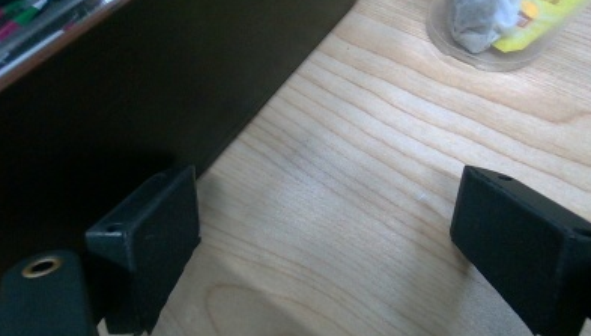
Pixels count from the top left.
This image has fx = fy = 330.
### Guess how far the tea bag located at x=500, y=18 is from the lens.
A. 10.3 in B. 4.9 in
B.

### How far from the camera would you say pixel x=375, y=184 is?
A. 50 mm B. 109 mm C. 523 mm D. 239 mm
B.

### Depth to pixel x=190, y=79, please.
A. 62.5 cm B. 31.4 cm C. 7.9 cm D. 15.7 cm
C.

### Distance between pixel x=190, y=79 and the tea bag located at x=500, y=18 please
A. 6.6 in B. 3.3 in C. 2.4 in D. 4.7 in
D.

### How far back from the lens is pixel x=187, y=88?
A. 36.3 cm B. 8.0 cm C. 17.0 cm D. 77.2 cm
B.

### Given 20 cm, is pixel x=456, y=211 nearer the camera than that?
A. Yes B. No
A.

